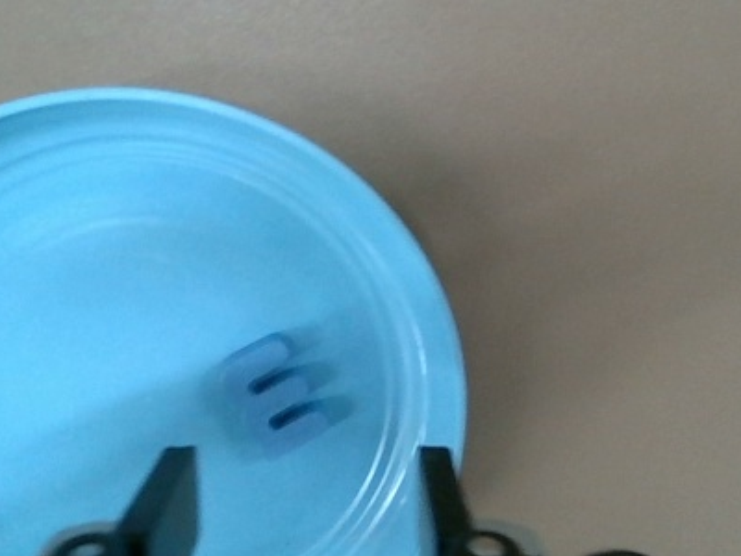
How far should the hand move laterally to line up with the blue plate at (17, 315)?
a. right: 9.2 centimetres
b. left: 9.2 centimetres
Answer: b
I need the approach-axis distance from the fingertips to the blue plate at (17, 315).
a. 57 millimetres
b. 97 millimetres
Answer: a
